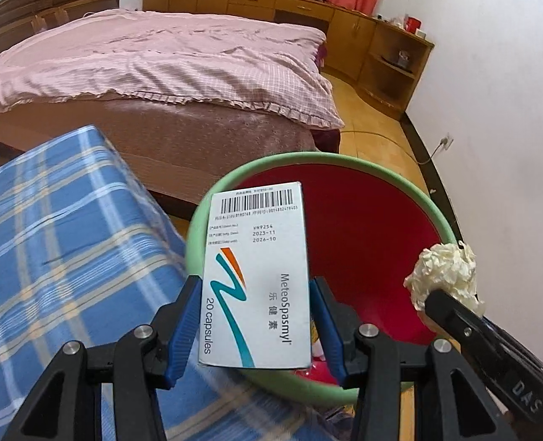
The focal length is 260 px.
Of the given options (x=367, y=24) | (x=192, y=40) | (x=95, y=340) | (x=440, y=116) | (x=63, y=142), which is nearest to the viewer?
(x=95, y=340)

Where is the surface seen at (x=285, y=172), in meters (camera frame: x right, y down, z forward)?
(0.015, -0.050, 0.268)

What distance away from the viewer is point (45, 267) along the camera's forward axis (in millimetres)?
154

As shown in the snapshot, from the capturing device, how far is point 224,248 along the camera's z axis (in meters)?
0.12

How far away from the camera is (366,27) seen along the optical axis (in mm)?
1860

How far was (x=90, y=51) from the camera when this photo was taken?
77.4 cm

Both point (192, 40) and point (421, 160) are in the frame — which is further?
point (421, 160)

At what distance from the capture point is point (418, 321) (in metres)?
0.22

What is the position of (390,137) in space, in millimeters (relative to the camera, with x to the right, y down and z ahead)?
(883, -605, 1701)

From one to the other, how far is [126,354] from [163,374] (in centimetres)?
1.3

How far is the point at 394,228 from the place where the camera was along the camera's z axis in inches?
11.04

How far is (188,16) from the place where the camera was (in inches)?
56.77

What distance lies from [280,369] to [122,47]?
124.7 cm

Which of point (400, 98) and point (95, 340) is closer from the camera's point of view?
point (95, 340)

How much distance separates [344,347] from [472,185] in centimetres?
134.5

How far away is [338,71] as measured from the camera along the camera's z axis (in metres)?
2.33

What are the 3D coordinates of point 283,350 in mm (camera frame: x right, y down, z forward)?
(5, 51, 93)

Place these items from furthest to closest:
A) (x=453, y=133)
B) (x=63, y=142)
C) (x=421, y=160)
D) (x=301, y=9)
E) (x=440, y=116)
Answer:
(x=301, y=9), (x=421, y=160), (x=440, y=116), (x=453, y=133), (x=63, y=142)

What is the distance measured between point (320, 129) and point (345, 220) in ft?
1.16

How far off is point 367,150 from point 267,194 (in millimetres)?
1544

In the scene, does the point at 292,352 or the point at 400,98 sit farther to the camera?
the point at 400,98

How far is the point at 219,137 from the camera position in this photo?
0.60m

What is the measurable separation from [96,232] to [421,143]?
1.91 meters
